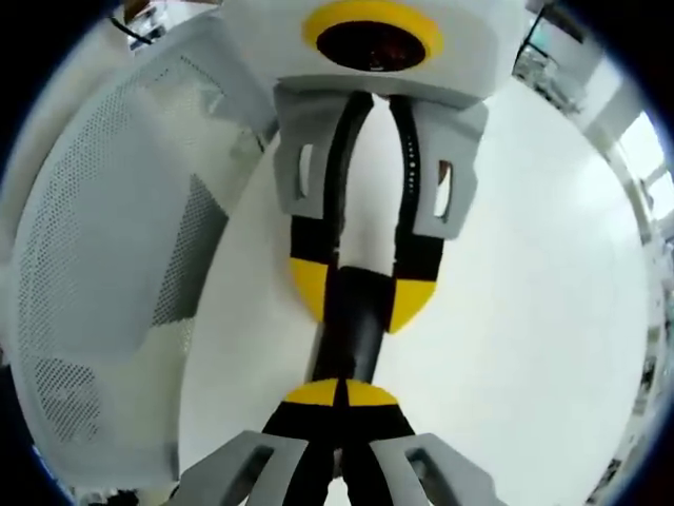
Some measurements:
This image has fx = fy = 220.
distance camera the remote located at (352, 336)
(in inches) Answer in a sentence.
In camera coordinates, the remote located at (352, 336) has a depth of 5.0 inches.
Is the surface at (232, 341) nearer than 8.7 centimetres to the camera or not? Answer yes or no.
no
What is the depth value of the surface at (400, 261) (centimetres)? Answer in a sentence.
The depth of the surface at (400, 261) is 10.4 centimetres.
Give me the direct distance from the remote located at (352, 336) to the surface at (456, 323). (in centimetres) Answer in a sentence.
The 3D distance between the remote located at (352, 336) and the surface at (456, 323) comes to 8.0 centimetres.
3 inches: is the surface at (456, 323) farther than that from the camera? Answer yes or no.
yes
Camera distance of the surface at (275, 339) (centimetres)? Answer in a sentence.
The depth of the surface at (275, 339) is 14.2 centimetres.
